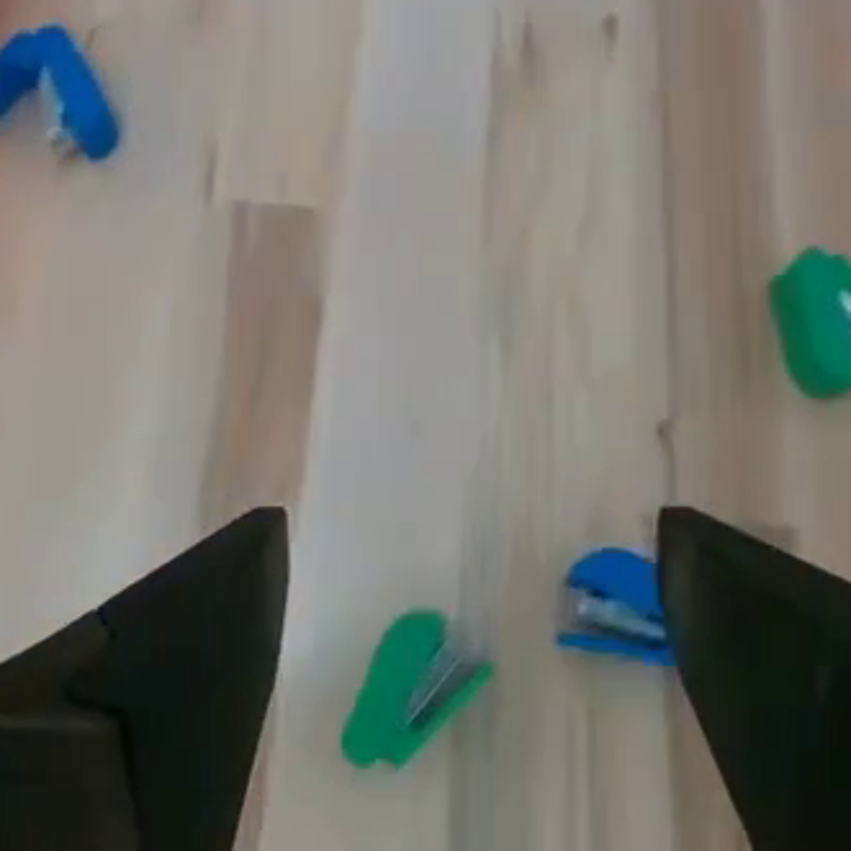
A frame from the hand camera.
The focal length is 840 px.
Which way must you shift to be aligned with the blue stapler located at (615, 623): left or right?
right

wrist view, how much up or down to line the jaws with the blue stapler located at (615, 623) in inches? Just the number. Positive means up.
-2.5

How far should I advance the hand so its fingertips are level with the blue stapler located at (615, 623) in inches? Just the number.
2.8

